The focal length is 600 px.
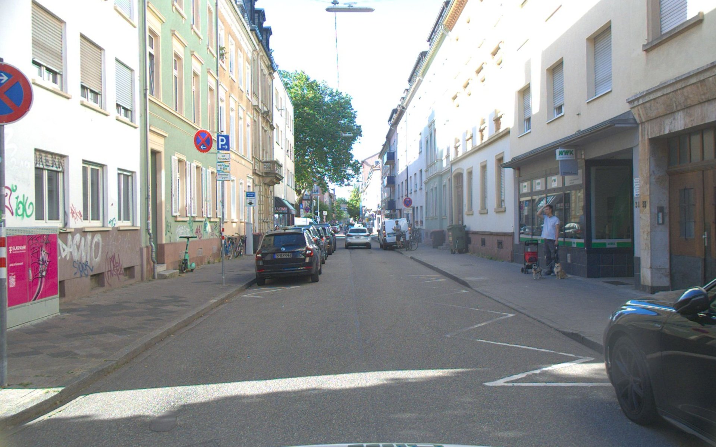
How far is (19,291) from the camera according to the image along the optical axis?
9.26m

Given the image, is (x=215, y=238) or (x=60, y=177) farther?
(x=215, y=238)

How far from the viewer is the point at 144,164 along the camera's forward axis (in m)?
17.1

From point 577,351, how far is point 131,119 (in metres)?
13.3

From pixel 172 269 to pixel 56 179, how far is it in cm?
743

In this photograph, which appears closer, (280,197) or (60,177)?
(60,177)

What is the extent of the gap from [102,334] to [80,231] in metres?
4.77

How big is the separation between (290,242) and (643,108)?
8986 millimetres

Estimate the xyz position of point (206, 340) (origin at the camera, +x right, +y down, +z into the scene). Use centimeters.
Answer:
(-229, 166, 874)

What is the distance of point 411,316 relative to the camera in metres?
10.3

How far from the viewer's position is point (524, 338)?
27.4 feet

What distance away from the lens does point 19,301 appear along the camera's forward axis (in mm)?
9249

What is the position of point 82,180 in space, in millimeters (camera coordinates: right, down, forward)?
(-6068, -801, 12965)

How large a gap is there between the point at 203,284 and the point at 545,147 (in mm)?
10534

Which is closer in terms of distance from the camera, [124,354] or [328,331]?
[124,354]

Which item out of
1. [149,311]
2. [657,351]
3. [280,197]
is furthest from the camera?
[280,197]

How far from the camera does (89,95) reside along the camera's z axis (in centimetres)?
1375

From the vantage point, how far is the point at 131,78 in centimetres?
1633

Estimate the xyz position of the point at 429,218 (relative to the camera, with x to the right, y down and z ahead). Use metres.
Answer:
(4.73, -0.12, 43.66)

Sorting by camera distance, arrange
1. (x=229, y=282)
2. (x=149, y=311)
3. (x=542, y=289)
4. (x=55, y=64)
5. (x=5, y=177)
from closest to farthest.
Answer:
(x=5, y=177), (x=149, y=311), (x=55, y=64), (x=542, y=289), (x=229, y=282)

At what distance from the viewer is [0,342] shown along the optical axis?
8165mm

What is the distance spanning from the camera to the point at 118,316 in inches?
415

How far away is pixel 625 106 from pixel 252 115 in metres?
26.9
